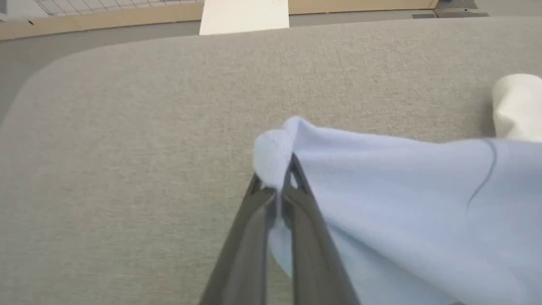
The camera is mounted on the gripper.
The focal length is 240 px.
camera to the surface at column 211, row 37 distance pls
0.271 meters.
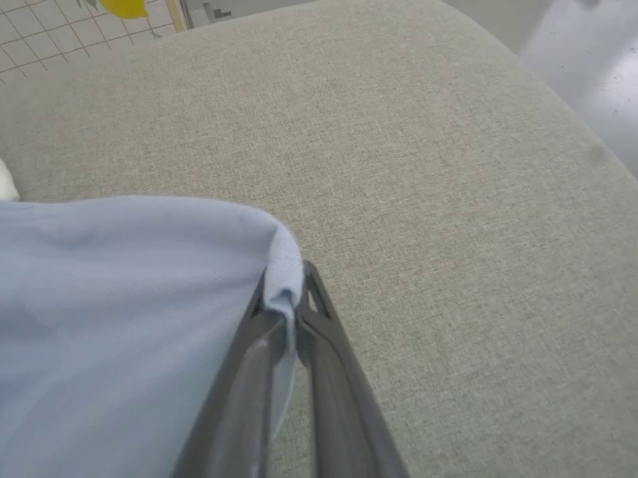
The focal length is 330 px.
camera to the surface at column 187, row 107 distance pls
0.210 meters.
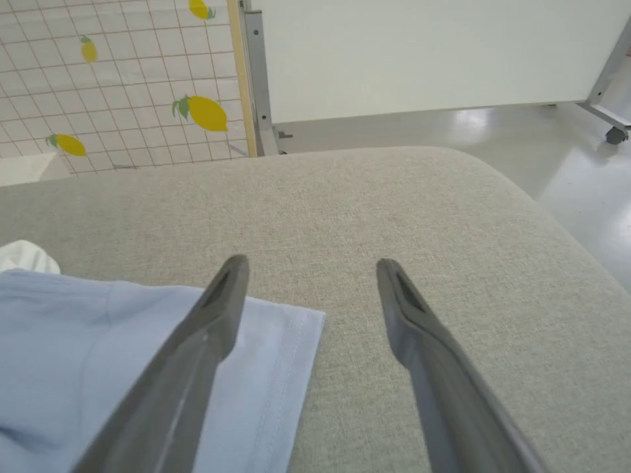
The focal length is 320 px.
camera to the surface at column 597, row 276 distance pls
0.242 meters.
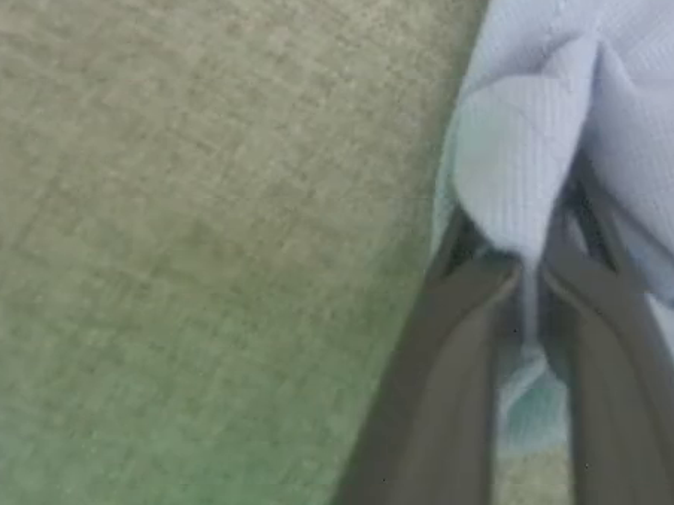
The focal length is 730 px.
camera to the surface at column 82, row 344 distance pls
0.100 meters.
